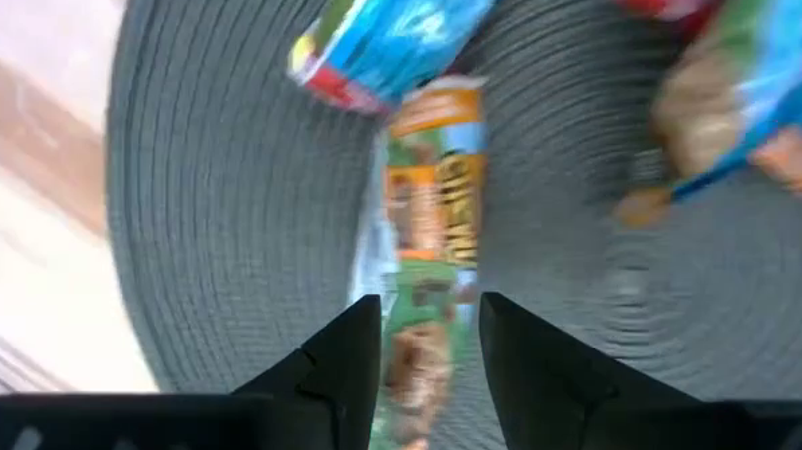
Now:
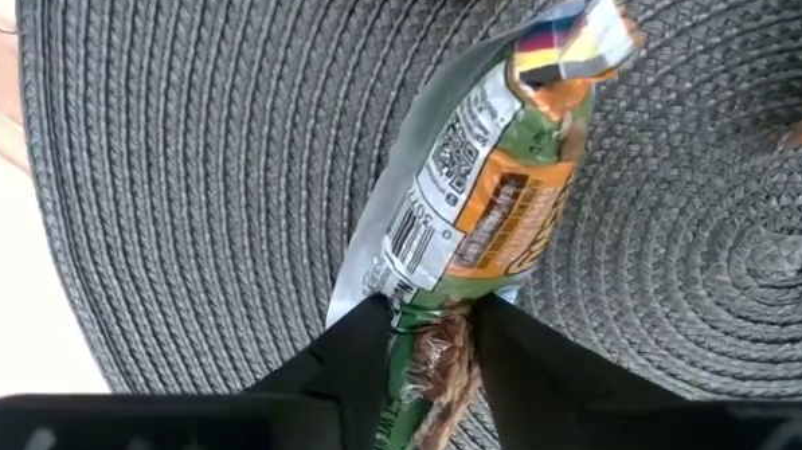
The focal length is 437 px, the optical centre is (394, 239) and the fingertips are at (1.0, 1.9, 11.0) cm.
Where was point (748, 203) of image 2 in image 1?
[602, 248]
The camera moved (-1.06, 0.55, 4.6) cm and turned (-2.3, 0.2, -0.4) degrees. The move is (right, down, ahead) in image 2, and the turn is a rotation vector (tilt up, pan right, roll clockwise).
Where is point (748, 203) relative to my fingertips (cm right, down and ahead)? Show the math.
In image 1: (602, 248)
Lens distortion: small
Corrected for the turn = (602, 248) rotated by (2.3, -0.2, 0.4) degrees = (600, 232)
Disparity in x = 600 − 748 = -148 px
Pixels from centre = 600 − 394 = 206 px
Depth = (focal length × move right − pixels from centre × move ahead) ÷ disparity = (437 × (-1.06) − 206 × 4.6) ÷ (-148) = (-463.22 − 947.6) ÷ (-148) = -1410.82 ÷ (-148) = 9.5 cm
Right of the camera = (x − centre x) × depth ÷ focal length = (748 − 394) × 9.5 ÷ 437 = 7.7 cm
Down from the camera = (y − centre y) × depth ÷ focal length = (203 − 239) × 9.5 ÷ 437 = -0.8 cm
Offset = (right, down, depth) − fingertips = (7.7, -0.8, 9.5) − (1.0, 1.9, 11.0) = (6.7, -2.7, -1.5) cm
Would closing now pinch that exact spot? no
